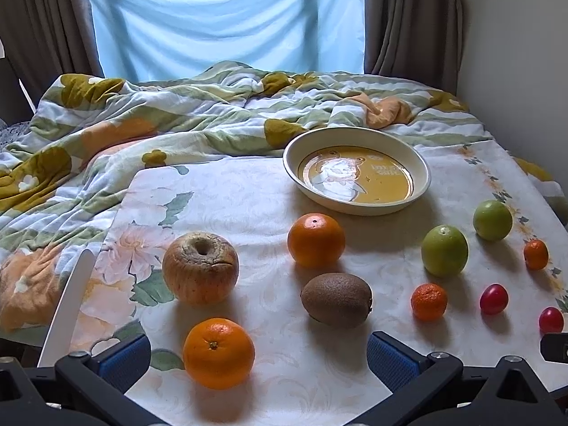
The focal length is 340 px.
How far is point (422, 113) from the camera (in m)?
0.954
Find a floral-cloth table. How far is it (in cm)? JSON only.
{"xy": [268, 197], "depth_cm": 42.3}
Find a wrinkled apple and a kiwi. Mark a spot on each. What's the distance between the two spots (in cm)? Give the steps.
Wrinkled apple: pixel (200, 275), depth ≈ 27.6 cm
Kiwi: pixel (336, 299), depth ≈ 27.1 cm
Offset across the image ≈ 11.4 cm
Depth offset = 27.6 − 27.1 = 0.5 cm
Total distance = √(offset across the image² + depth offset²) = √(11.4² + 0.5²) = 11.4 cm
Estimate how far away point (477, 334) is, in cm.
26.9
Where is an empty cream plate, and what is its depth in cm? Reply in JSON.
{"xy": [357, 170], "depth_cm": 44.3}
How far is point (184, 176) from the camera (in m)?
0.470
